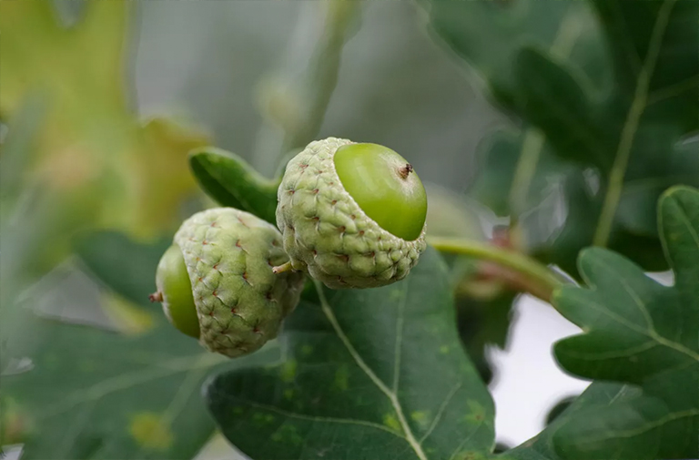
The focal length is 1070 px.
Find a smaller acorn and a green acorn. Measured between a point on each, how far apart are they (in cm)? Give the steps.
Smaller acorn: pixel (227, 281), depth ≈ 11.8 cm
Green acorn: pixel (350, 214), depth ≈ 11.0 cm
Difference across the image ≈ 1.5 cm
Depth difference = 11.8 - 11.0 = 0.8 cm
Distance = √(difference across the image² + depth difference²) = √(1.5² + 0.8²) = 1.7 cm
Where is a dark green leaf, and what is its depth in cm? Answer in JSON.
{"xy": [235, 182], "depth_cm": 13.2}
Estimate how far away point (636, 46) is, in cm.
14.9
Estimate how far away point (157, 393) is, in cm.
15.4
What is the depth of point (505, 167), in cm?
19.1
